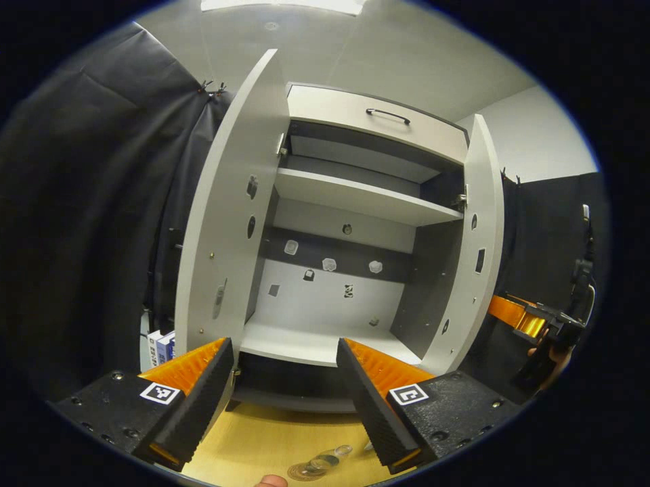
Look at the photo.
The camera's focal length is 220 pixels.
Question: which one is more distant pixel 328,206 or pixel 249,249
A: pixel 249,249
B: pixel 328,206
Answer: B

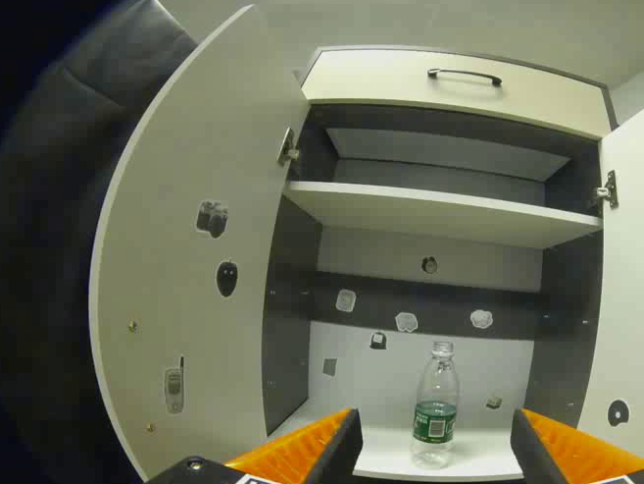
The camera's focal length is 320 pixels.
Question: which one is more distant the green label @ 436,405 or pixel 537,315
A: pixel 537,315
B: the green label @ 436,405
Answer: A

